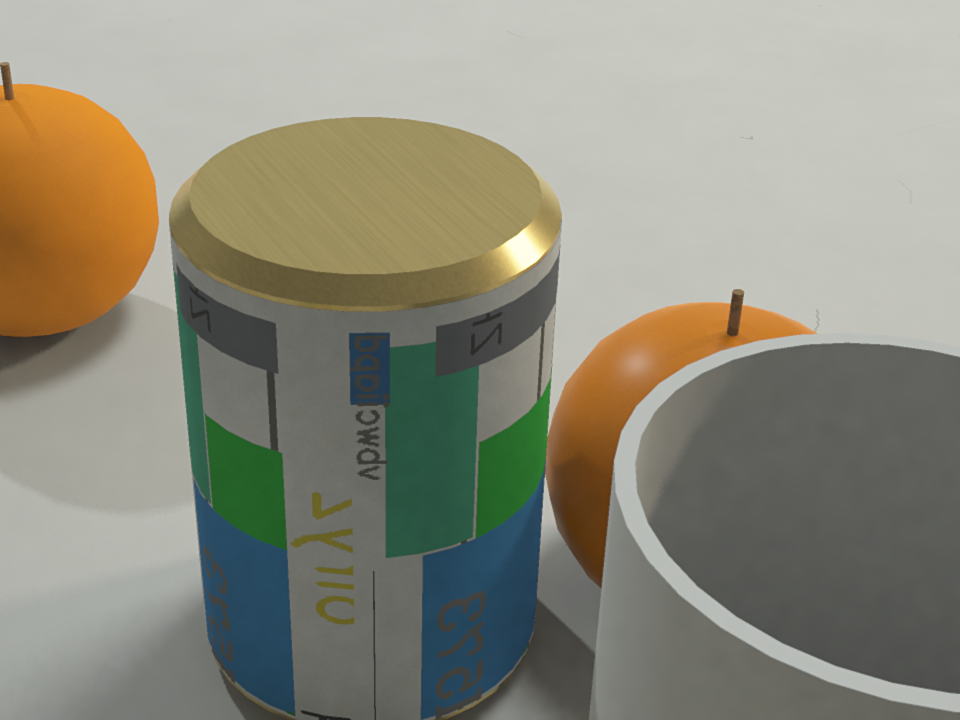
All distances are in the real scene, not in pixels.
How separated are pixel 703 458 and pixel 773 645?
0.066 m

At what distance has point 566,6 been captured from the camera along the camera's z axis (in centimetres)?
69.4

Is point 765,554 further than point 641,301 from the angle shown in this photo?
No

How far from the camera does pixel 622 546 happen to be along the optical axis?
20.8cm

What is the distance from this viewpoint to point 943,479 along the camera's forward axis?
0.256 m

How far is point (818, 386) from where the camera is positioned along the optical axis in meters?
0.251

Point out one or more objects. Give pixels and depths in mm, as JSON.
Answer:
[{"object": "can", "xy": [367, 411], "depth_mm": 267}]

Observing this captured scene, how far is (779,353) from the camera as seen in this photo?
9.65 inches

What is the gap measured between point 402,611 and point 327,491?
3.3 cm

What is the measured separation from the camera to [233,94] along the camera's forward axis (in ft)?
1.956

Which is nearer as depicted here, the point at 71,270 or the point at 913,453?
the point at 913,453

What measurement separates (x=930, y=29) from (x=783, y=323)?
0.405 m

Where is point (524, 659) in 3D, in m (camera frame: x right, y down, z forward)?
(0.010, 0.067, 0.336)

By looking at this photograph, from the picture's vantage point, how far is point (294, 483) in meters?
0.278

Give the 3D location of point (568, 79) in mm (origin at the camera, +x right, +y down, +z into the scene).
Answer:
(36, -115, 620)

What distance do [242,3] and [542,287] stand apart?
1.473 feet

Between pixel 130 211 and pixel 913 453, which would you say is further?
pixel 130 211

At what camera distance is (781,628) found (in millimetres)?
280
